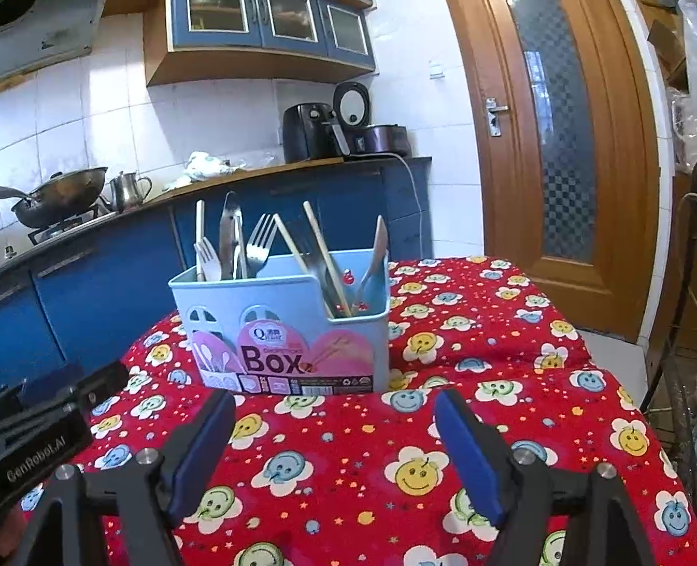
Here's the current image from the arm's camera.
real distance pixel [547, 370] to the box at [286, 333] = 23.2 centimeters
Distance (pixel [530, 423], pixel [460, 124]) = 147.6 centimeters
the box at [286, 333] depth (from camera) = 24.1 centimeters
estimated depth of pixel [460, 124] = 131.4 centimeters
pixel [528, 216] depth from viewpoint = 124.5 centimeters
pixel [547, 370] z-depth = 24.0 centimeters
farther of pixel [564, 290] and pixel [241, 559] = pixel [564, 290]
